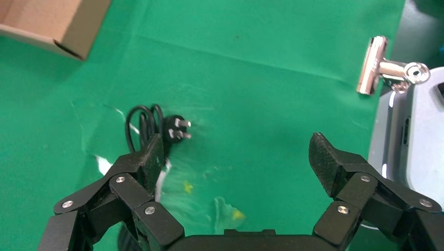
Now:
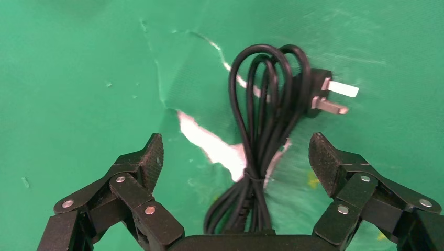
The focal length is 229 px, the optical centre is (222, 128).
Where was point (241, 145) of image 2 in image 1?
hidden
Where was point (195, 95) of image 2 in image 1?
[107, 144]
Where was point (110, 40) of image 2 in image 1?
[48, 115]
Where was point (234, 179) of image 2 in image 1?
hidden
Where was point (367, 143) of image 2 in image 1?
[214, 155]
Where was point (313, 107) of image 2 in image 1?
[170, 136]
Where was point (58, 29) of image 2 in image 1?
[8, 113]
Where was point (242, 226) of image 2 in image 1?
hidden
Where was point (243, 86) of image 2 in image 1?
[136, 131]
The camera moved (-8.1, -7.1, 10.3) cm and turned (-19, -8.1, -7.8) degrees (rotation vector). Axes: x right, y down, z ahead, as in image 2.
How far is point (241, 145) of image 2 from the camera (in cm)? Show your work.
In image 1: hidden, so can't triangulate
Depth by eye ≈ 20.4 cm
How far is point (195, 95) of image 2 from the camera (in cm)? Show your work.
In image 1: (107, 144)
Lens distortion: small
With the camera's turn undone = (107, 144) rotated by (19, 8.1, 7.8) degrees = (145, 54)
Disparity in x = 145 − 195 = -50 px
Pixels from centre = 145 − 222 = -77 px
Depth = (focal length × move right − pixels from centre × move ahead) ÷ disparity = (229 × (-8.1) − (-77) × 10.3) ÷ (-50) = (-1854.9 − (-793.1)) ÷ (-50) = -1061.8 ÷ (-50) = 21.2 cm
